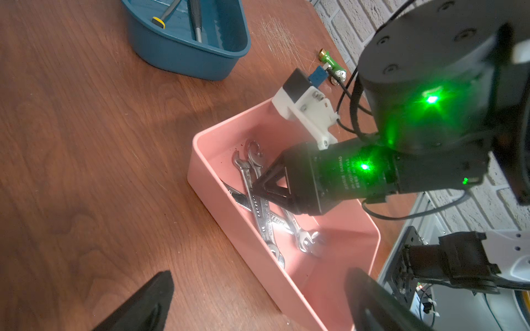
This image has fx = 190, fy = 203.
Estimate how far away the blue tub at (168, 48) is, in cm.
24.7
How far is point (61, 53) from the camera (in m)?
0.202
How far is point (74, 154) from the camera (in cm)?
18.1
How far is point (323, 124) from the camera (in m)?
0.203
